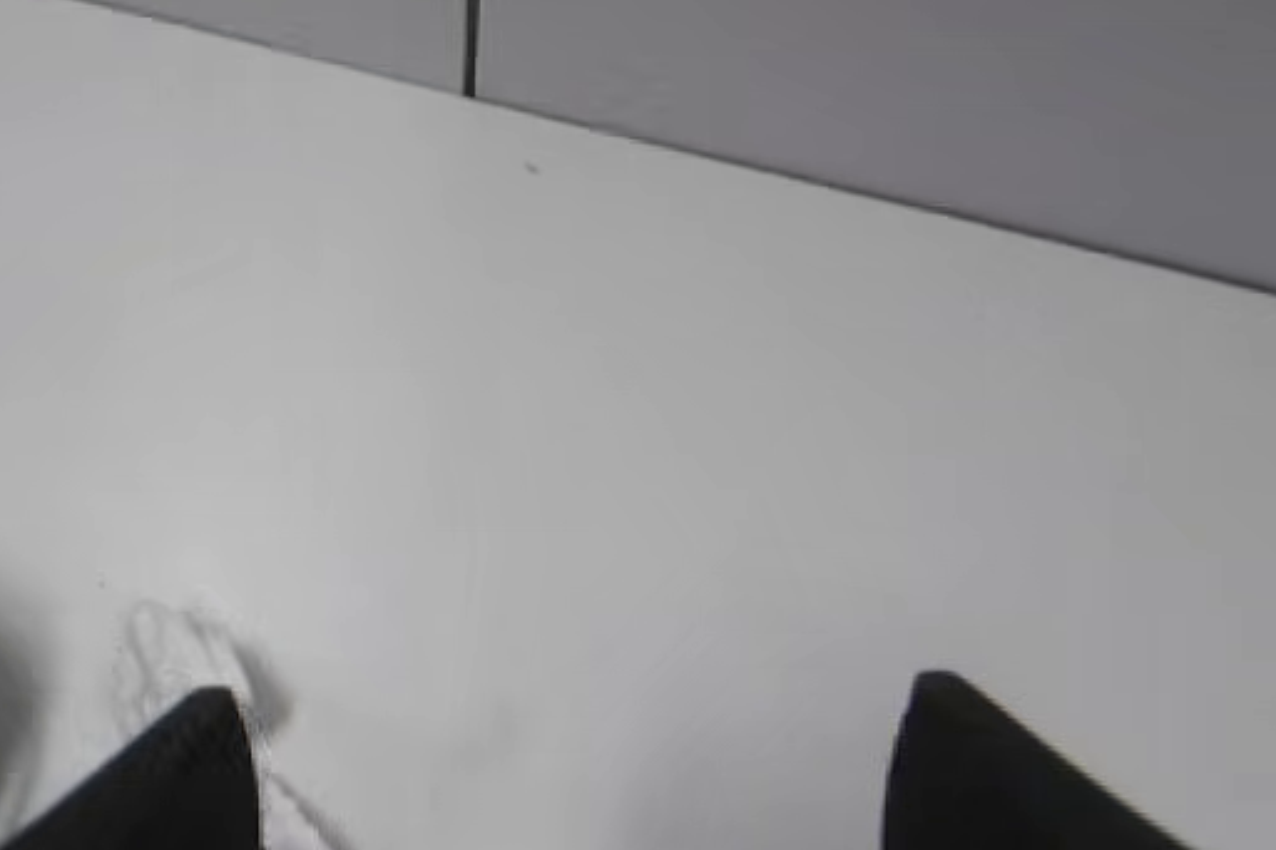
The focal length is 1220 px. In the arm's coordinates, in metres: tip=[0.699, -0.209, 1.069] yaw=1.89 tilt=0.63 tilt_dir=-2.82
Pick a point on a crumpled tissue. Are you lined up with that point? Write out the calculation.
Crumpled tissue: pixel (195, 662)
Spot straight below the gripper: (571, 782)
Error right in the image ~ -0.112 m
Error up in the image ~ 0.036 m
Image right, in the arm's axes = (cos(yaw), sin(yaw)) = (cos(1.89), sin(1.89)) = (-0.314, 0.949)
Image up, in the arm's axes = (-sin(yaw), cos(yaw)) = (-0.949, -0.314)
Move = error right * image right + error up * image up = -0.112 * (-0.314, 0.949) + 0.036 * (-0.949, -0.314) = (0.001, -0.118) m
New position = tip + move = (0.699, -0.209) + (0.001, -0.118) = (0.700, -0.327) m
Distance to move = sqrt(0.001**2 + (-0.118)**2) = 0.118 m
Lined up (within 0.02 m)? 0.118 >= 0.02, so no
